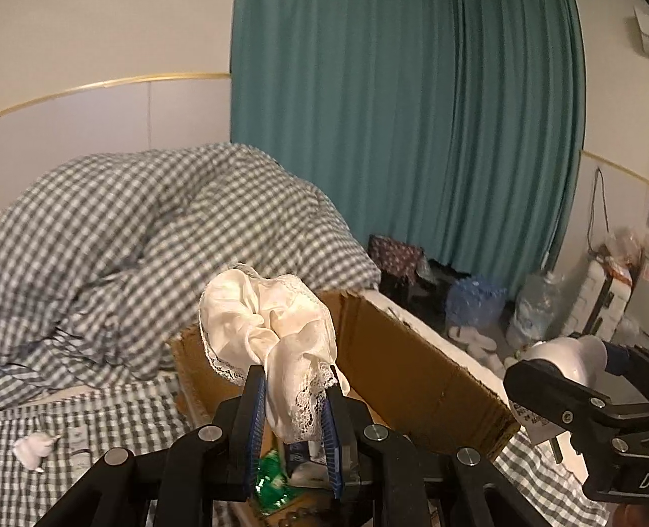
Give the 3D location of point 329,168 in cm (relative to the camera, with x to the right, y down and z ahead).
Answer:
(3.1, -50.2, 159.1)

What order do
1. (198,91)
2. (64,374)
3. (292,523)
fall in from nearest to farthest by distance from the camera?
(292,523)
(64,374)
(198,91)

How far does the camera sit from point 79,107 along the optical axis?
0.778 meters

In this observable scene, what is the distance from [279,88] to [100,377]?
132.7cm

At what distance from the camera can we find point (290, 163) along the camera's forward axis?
144.1cm

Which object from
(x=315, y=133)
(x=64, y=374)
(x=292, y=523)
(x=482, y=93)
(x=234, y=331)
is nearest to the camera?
(x=234, y=331)

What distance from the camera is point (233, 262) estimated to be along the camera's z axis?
0.434m

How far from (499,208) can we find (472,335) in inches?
36.23

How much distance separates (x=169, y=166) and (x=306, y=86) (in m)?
1.135

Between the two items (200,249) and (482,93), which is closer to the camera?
(200,249)

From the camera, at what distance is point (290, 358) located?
4.47 inches

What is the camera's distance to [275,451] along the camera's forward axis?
11.80 inches

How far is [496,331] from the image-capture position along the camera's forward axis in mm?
1613

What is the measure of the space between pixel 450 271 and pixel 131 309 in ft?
7.356

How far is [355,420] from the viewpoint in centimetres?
8.3

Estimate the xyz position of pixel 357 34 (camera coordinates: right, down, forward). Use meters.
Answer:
(0.210, -1.220, 1.320)

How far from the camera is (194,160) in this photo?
47.3cm

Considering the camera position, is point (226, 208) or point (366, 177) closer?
point (226, 208)

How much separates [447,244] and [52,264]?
2.373 m

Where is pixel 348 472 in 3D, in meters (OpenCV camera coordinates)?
(0.007, 0.049, 0.061)

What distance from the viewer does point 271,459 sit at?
284mm

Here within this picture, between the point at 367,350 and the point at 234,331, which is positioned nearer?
the point at 234,331

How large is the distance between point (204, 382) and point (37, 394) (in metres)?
0.333
